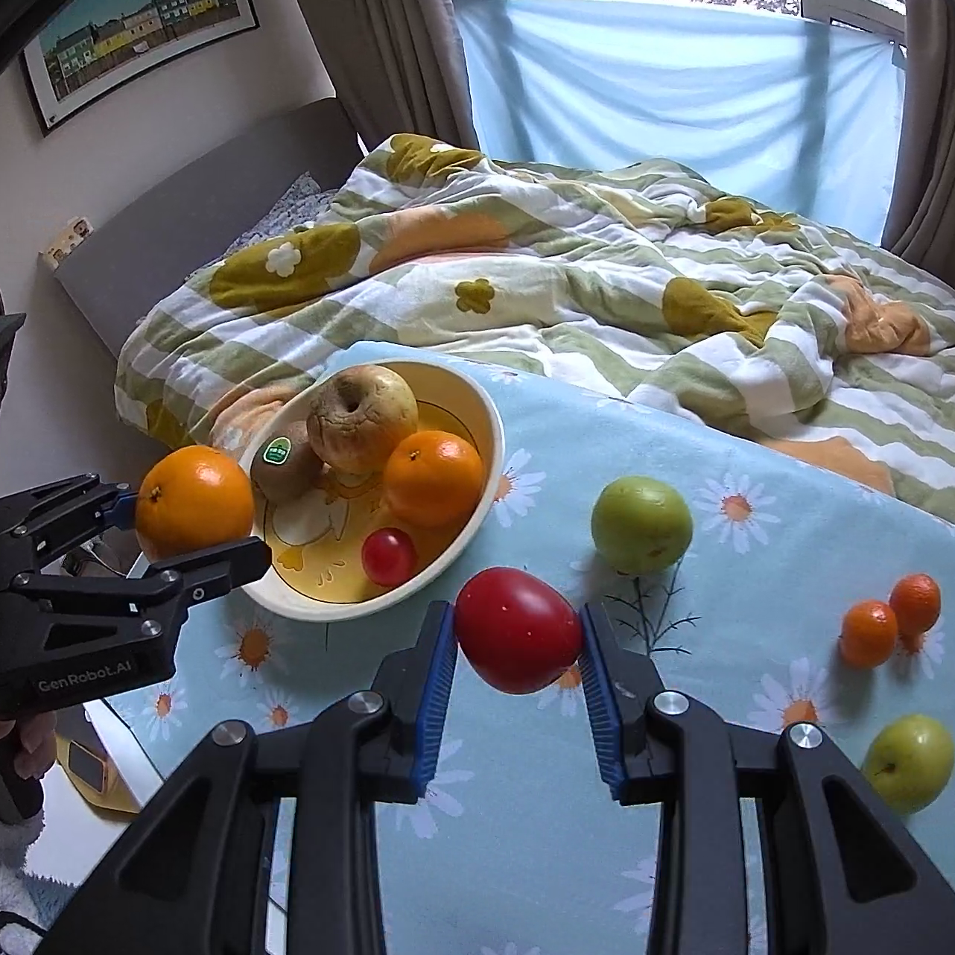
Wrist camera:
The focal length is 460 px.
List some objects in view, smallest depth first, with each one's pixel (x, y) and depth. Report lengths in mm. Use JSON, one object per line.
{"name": "green apple", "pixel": [641, 525], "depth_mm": 212}
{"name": "brown wrinkled apple", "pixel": [356, 419], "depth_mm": 256}
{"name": "brown kiwi", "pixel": [286, 466], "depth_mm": 280}
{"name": "yellow bowl", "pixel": [315, 539], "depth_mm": 282}

